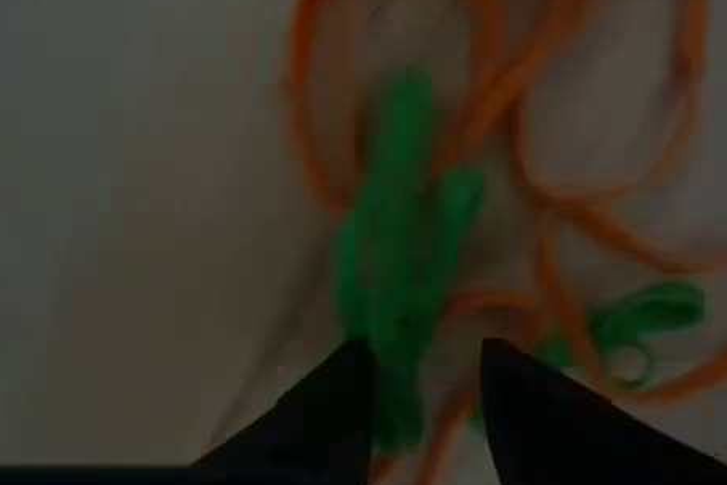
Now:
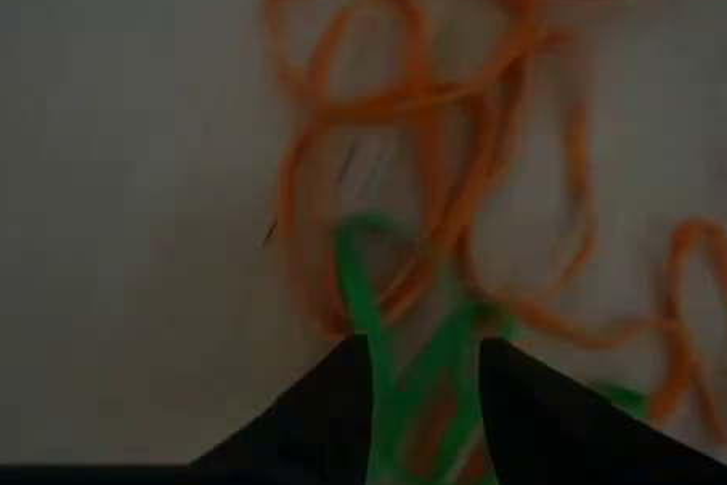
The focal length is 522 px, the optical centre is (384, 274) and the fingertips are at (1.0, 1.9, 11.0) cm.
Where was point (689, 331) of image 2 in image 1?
out of view
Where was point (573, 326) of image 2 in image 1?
[648, 243]
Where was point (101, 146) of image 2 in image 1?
out of view
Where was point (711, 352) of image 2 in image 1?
out of view
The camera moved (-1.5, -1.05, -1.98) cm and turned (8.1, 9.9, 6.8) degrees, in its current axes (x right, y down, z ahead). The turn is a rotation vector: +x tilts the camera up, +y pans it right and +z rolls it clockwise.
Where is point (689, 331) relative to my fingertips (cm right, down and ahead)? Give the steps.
In image 1: out of view, so can't triangulate
Depth by eye ≈ 15.9 cm
Right of the camera = (x − centre x) × depth / focal length = (689 − 384) × 15.9 / 522 = 9.3 cm
Down from the camera = (y − centre y) × depth / focal length = (331 − 274) × 15.9 / 522 = 1.7 cm
From the fingertips = (right, down, depth) − fingertips = (9.3, 1.7, 15.9) − (1.0, 1.9, 11.0) = (8.3, -0.2, 4.9) cm
Between the fingers? no
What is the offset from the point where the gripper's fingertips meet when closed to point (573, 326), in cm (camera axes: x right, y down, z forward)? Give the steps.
In image 1: (648, 243)
Lens distortion: small
With the camera's turn undone = (648, 243) rotated by (-8.1, -9.9, -6.8) degrees = (542, 293)
Disparity in y = 293 − 326 = -33 px
Pixels from centre = 293 − 274 = 19 px
Depth = (focal length × move down − pixels from centre × move ahead) / disparity = (522 × (-1.05) − 19 × (-1.98)) / (-33) = (-548.1 − (-37.62)) / (-33) = -510.48 / (-33) = 15.5 cm
Right of the camera = (x − centre x) × depth / focal length = (573 − 384) × 15.5 / 522 = 5.6 cm
Down from the camera = (y − centre y) × depth / focal length = (326 − 274) × 15.5 / 522 = 1.5 cm
From the fingertips = (right, down, depth) − fingertips = (5.6, 1.5, 15.5) − (1.0, 1.9, 11.0) = (4.6, -0.4, 4.5) cm
Between the fingers? no
